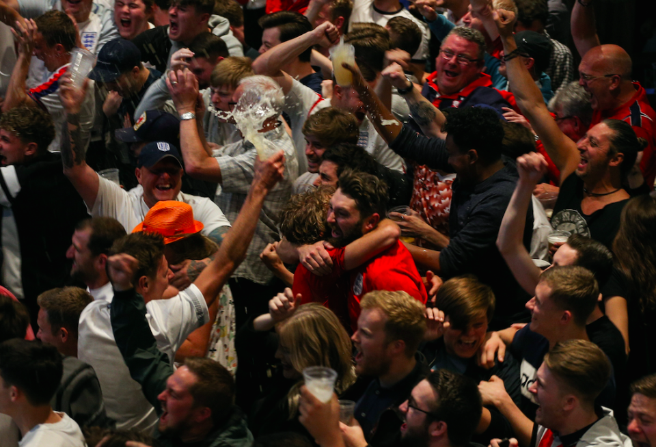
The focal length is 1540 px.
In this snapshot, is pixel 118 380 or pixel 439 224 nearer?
pixel 118 380

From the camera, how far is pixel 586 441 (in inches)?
228

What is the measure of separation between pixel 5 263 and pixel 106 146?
9.91ft

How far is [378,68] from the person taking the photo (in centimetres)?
1116

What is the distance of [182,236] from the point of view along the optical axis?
8.25 meters

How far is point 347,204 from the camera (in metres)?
7.67

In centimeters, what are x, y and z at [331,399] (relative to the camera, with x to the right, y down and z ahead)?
(1, 63, 555)

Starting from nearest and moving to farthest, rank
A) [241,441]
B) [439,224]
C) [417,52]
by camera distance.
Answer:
[241,441], [439,224], [417,52]

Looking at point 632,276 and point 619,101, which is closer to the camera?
point 632,276

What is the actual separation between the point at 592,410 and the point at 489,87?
5.30 meters

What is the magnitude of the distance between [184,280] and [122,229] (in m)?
0.45

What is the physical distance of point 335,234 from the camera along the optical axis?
7.83 meters

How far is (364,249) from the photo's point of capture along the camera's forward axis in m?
7.50

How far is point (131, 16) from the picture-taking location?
1495 cm

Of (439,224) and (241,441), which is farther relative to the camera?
(439,224)

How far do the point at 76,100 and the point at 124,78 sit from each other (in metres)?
3.72

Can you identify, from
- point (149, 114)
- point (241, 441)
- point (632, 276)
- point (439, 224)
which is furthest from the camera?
point (149, 114)

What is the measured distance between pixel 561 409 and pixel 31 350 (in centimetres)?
223

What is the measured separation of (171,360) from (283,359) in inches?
33.5

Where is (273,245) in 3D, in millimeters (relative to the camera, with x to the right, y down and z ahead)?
(-306, 121, 8711)

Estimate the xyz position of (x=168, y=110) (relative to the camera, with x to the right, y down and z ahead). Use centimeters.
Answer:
(-123, -87, 1195)

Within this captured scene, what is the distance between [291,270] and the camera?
31.6ft

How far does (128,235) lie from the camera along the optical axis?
7379 mm
